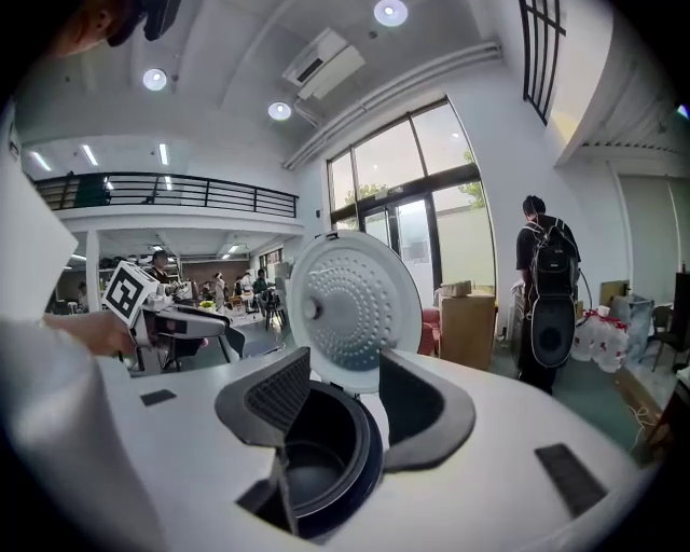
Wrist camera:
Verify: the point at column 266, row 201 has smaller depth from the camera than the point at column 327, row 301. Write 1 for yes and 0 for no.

0

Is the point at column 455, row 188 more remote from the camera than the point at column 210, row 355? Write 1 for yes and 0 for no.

1

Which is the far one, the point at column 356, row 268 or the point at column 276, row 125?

the point at column 276, row 125

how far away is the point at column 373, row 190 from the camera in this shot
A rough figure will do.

approx. 3.4 metres

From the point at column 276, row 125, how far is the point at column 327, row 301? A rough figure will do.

approx. 5.9 metres

